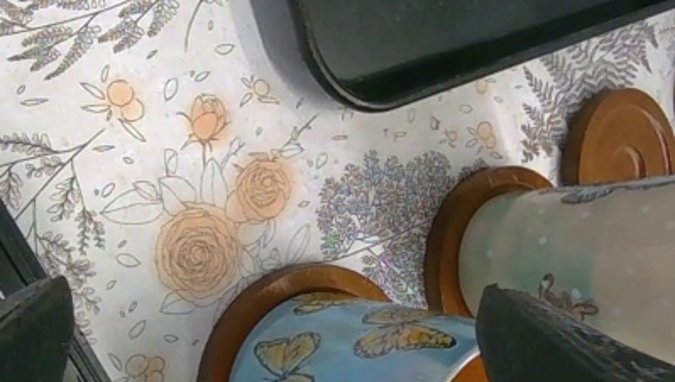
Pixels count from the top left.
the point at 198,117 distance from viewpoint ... 29.9 cm
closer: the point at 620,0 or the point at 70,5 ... the point at 70,5
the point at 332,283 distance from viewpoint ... 32.4 cm
